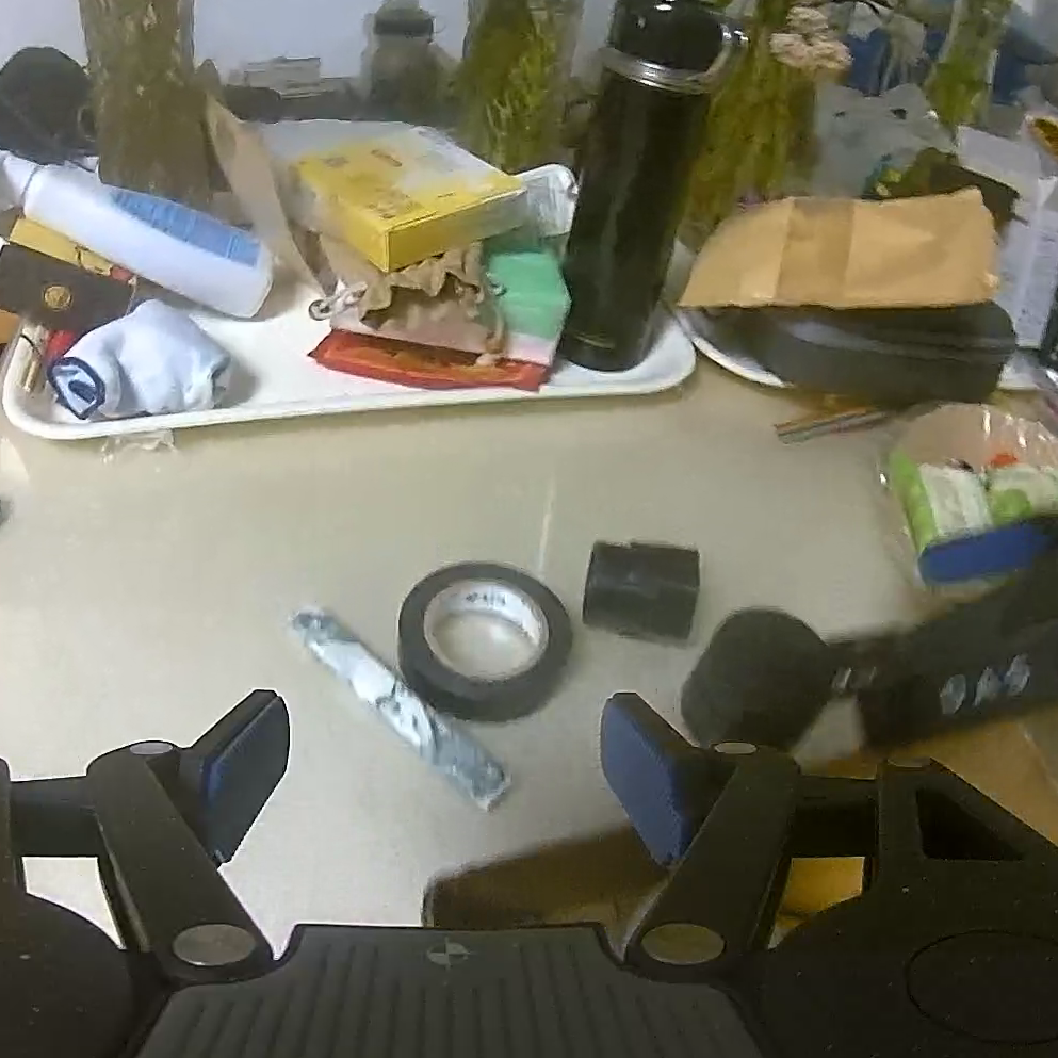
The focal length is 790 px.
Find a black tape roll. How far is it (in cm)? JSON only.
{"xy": [455, 590], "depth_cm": 33.9}
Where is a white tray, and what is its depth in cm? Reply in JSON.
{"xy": [272, 384], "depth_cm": 44.5}
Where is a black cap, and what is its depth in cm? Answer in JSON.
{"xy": [668, 28], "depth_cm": 32.7}
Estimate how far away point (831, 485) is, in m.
0.437
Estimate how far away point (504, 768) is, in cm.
30.0
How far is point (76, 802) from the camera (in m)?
0.088
